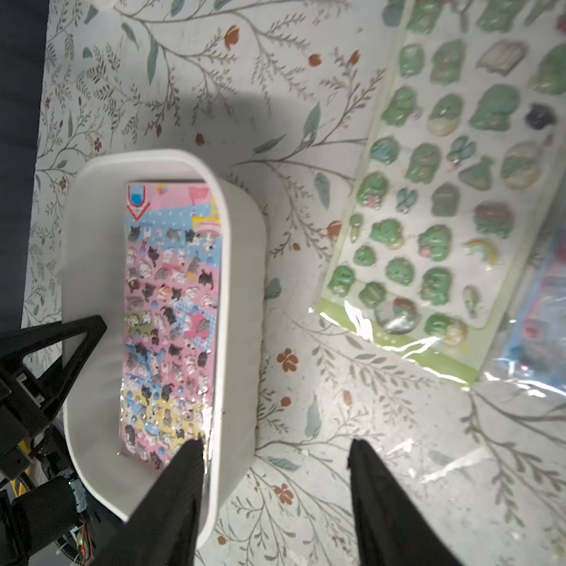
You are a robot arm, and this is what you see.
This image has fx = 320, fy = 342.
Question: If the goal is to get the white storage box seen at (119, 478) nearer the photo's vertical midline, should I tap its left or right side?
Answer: Left.

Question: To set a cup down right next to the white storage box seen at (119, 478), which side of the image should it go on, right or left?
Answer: Left.

